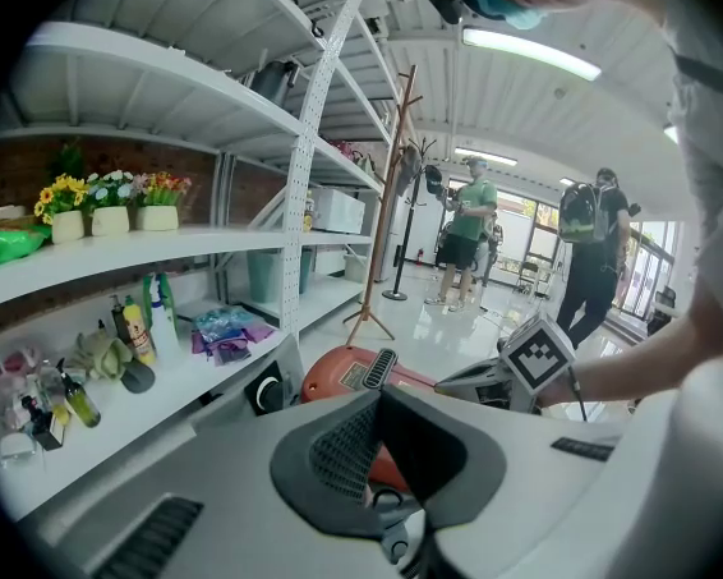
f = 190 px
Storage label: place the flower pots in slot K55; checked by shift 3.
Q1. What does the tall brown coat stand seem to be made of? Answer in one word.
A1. Wood

Q2. Which of the spot at pixel [350, 371] and the point at [207, 237] is the camera farther from? Tell me briefly.
A2. The point at [207, 237], I'd say.

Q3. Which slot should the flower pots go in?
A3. Slot K55

Q4. How far apart are the spot at pixel [350, 371] and the point at [429, 156] in real space, point to point? Tell me briefly.
A4. About 17.6 ft, straight-line.

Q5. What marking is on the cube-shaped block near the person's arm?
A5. It has a black and white square marker pattern on it.

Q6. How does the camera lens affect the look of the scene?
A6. Wide, curved fisheye distortion

